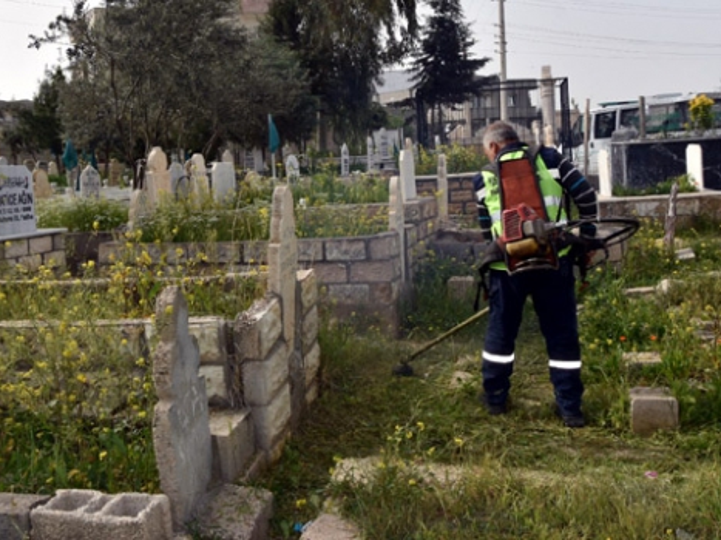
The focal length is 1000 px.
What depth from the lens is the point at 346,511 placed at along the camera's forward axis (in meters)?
4.18

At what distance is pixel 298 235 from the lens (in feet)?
30.3

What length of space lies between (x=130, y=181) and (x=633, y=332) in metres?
18.8

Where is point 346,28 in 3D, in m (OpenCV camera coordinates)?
(-0.52, -8.92, 37.07)

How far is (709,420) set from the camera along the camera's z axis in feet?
18.8

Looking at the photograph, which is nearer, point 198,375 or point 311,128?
point 198,375

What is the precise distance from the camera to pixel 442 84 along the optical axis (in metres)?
43.0

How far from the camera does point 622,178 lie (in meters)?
18.5

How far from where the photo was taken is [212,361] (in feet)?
15.9

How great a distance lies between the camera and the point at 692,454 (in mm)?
5192

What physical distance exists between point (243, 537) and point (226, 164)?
35.0 ft

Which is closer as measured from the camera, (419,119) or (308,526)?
(308,526)

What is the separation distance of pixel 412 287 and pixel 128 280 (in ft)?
14.0

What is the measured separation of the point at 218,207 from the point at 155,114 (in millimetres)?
17644

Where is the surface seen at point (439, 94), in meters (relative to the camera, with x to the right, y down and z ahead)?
(3.33, -7.45, 42.90)

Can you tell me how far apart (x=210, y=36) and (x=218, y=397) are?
799 inches

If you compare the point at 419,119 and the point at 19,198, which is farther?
the point at 419,119

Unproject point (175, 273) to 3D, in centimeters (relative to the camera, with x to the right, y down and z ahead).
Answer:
(-124, 3, 663)

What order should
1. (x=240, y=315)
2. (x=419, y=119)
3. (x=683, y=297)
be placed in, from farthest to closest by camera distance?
(x=419, y=119) → (x=683, y=297) → (x=240, y=315)

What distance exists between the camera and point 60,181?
31852 mm

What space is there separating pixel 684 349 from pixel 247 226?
4.32 metres

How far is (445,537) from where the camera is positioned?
12.8 feet

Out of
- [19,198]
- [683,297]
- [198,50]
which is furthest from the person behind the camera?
[198,50]
